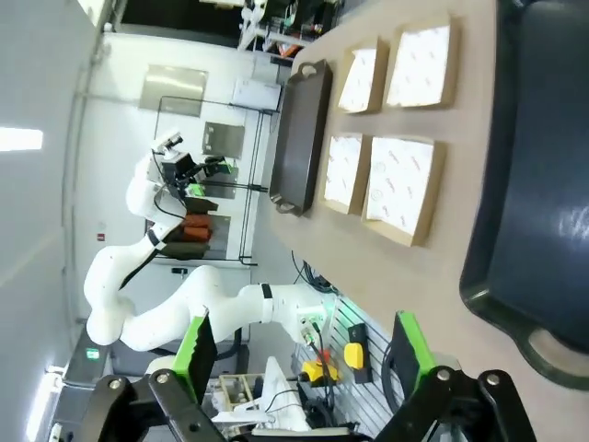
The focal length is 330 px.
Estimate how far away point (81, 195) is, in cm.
342.5
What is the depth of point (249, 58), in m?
3.752
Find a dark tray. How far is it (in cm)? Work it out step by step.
Position in the image: (307, 91)
Edges: (289, 213), (312, 63)
Size in the image = √((312 − 289)² + (213 − 63)²) = 152 px
True size ≈ 40.7 cm
Depth = focal length × true size / size in the image = 330 × 40.7 / 152 = 88.4 cm
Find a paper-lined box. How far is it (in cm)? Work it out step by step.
Position in the image: (406, 165)
Edges: (396, 242), (410, 138)
Size in the image = √((410 − 396)² + (242 − 138)²) = 105 px
True size ≈ 15.1 cm
Depth = focal length × true size / size in the image = 330 × 15.1 / 105 = 47.5 cm
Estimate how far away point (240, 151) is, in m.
4.004
